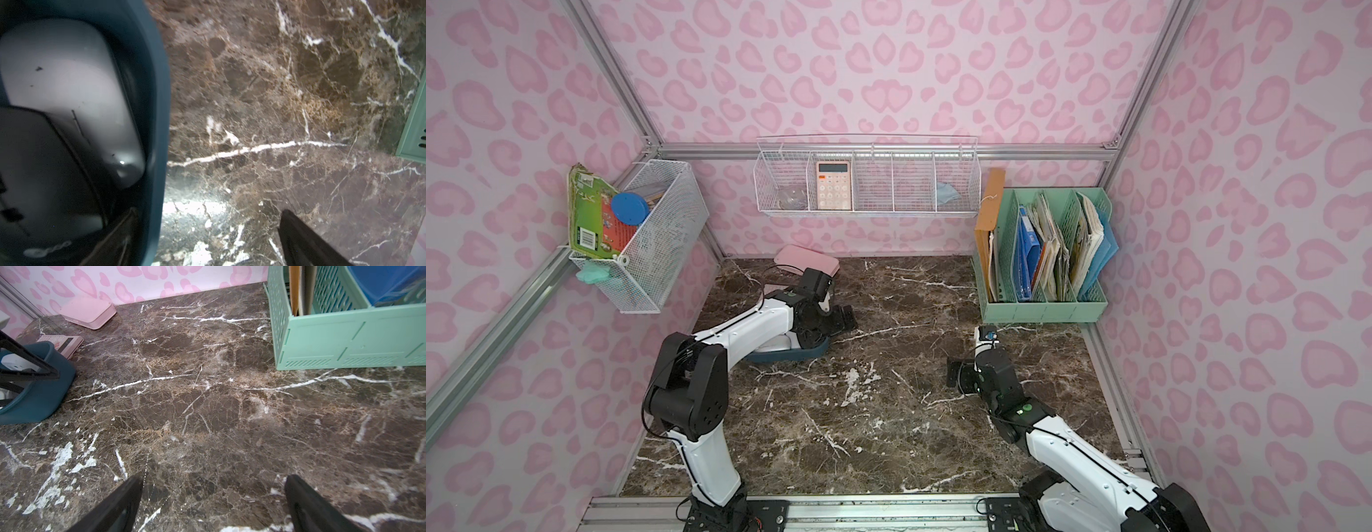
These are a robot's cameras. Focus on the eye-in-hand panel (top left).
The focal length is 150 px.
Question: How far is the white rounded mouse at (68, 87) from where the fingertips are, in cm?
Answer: 11.4

